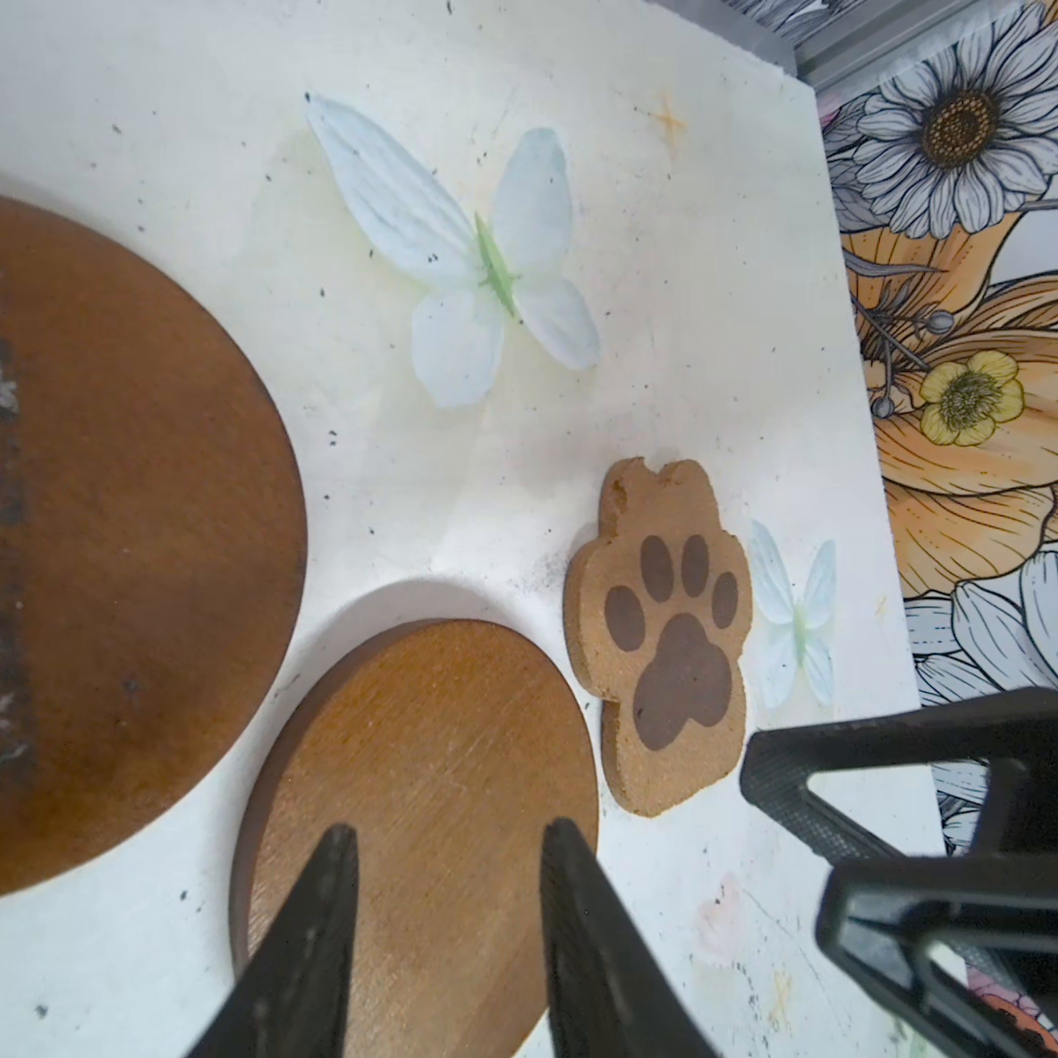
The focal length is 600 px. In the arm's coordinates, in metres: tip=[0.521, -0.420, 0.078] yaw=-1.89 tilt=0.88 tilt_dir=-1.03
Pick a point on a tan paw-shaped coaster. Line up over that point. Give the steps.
Tan paw-shaped coaster: at (665, 651)
Where the gripper would land: (312, 799)
Error right in the image ≈ 0.142 m
Error up in the image ≈ 0.025 m
Image right, in the arm's axes = (cos(yaw), sin(yaw)) = (cos(-1.89), sin(-1.89)) = (-0.314, -0.949)
Image up, in the arm's axes = (-sin(yaw), cos(yaw)) = (0.949, -0.314)
Move = error right × image right + error up × image up = 0.142 × (-0.314, -0.949) + 0.025 × (0.949, -0.314) = (-0.021, -0.143) m
Goal = tip + move = (0.521, -0.420) + (-0.021, -0.143) = (0.500, -0.563) m
Distance to move = √((-0.021)² + (-0.143)²) = 0.145 m
Lined up already (within 0.02 m)? 0.145 ≥ 0.02, so no
